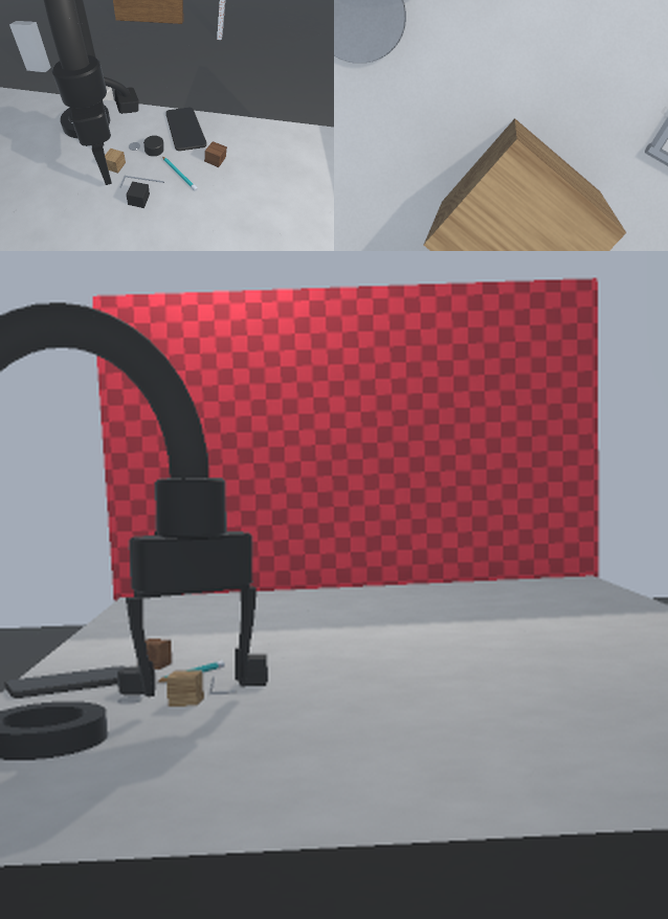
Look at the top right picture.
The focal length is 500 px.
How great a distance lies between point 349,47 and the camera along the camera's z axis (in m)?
0.13

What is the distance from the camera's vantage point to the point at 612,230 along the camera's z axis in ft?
0.36

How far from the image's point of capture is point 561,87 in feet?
0.45

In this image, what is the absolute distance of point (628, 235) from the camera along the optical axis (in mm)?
142

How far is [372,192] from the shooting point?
0.463ft

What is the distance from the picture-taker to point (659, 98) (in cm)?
13.6
